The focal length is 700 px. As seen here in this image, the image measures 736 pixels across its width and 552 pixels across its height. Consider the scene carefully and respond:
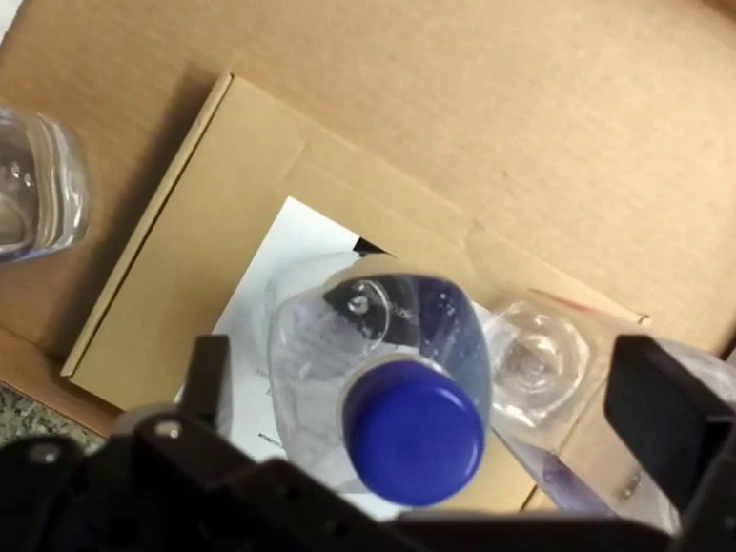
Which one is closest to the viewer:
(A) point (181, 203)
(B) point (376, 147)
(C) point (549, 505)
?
(A) point (181, 203)

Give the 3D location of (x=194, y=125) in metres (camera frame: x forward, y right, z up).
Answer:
(0.316, -0.080, 0.069)

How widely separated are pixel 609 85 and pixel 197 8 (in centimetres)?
20.5

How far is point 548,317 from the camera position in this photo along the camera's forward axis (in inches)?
13.78

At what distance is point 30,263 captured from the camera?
1.107 ft

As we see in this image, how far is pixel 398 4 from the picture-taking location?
347 mm

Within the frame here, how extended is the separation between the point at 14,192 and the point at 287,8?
0.17 meters

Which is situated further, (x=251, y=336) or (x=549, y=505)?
(x=549, y=505)

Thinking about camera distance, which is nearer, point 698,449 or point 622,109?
point 698,449

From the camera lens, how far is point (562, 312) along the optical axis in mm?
348

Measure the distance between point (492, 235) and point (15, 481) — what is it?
0.889 feet

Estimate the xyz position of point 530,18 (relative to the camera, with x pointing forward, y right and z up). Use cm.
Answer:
(35.5, 7.8, 12.5)

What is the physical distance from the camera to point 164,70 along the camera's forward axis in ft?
1.10

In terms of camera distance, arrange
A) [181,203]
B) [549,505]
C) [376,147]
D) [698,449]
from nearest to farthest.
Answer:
[698,449] < [181,203] < [376,147] < [549,505]

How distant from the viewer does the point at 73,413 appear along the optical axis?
0.31m

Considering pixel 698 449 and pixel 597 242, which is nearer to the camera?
pixel 698 449

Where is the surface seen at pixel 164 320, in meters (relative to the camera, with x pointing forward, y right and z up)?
(0.325, -0.097, -0.021)

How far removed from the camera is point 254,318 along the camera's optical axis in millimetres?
331

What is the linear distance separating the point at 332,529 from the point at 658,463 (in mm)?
87

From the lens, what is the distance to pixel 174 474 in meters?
0.10

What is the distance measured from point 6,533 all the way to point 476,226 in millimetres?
276

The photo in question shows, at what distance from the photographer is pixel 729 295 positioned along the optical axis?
38.4 centimetres

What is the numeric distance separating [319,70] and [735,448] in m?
0.28
